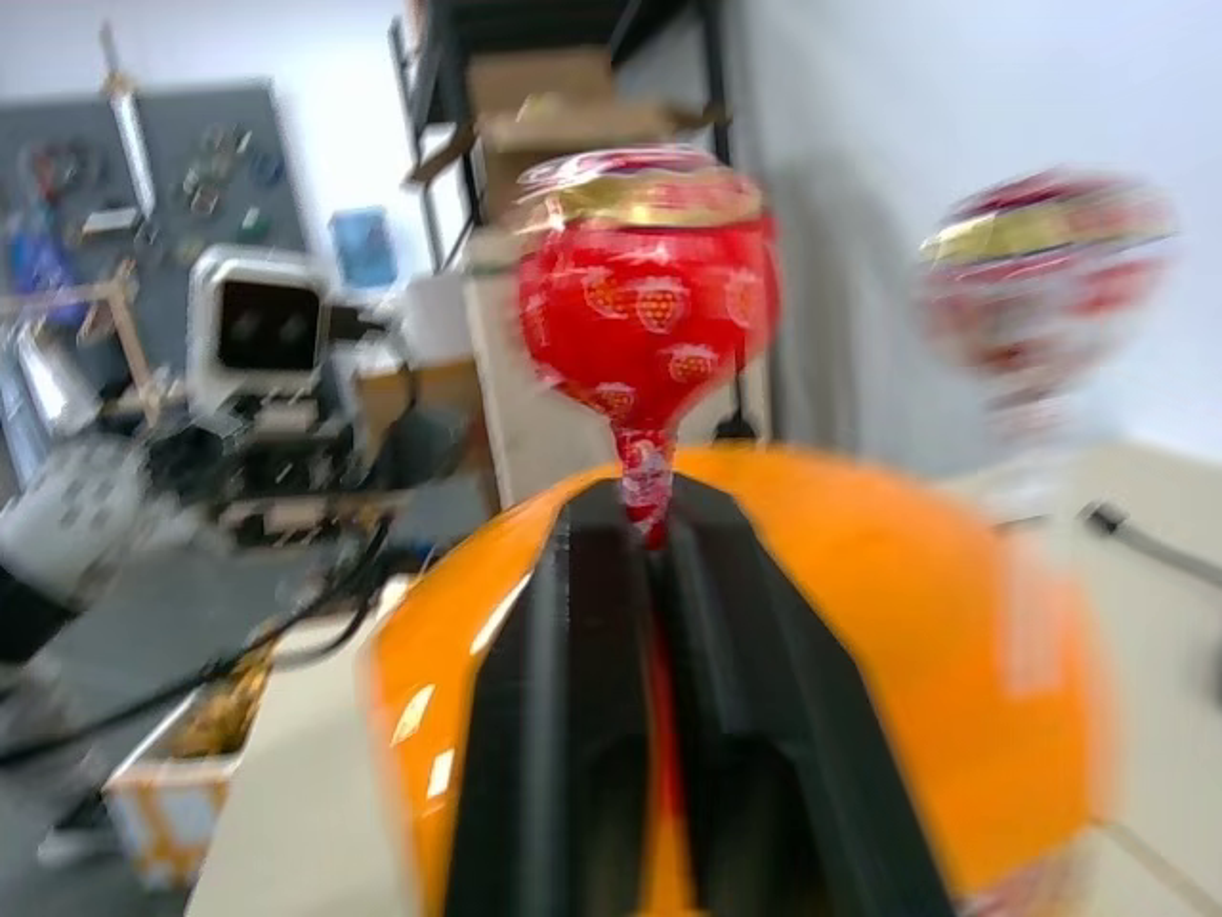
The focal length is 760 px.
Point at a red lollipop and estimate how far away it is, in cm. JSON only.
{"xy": [648, 316], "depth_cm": 8.2}
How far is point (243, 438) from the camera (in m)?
0.272
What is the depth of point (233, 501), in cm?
26.8
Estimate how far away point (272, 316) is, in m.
0.272
